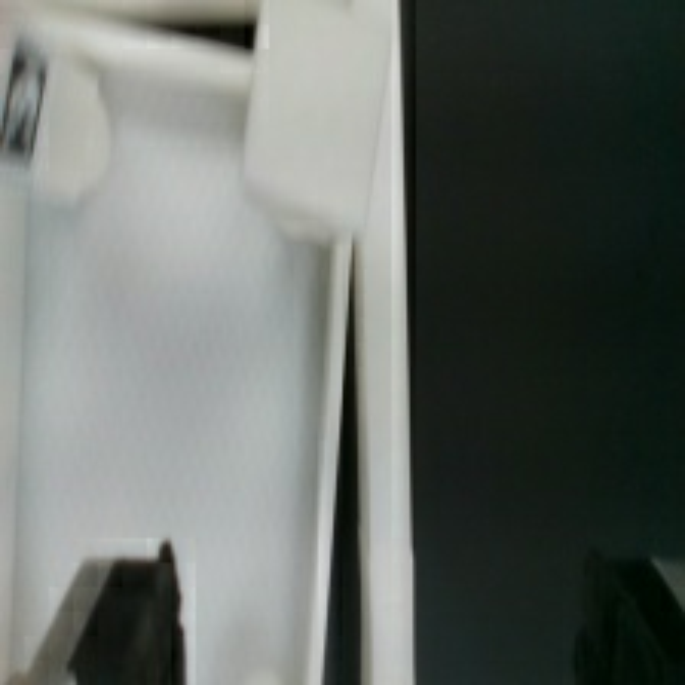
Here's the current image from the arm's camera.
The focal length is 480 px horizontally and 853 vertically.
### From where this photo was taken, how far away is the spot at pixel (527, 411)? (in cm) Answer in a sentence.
In camera coordinates, the spot at pixel (527, 411) has a depth of 25.4cm.

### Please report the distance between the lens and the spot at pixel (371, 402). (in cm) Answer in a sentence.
The spot at pixel (371, 402) lies at roughly 21.5cm from the camera.

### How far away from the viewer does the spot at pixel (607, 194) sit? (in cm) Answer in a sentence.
The spot at pixel (607, 194) has a depth from the camera of 25.3cm.

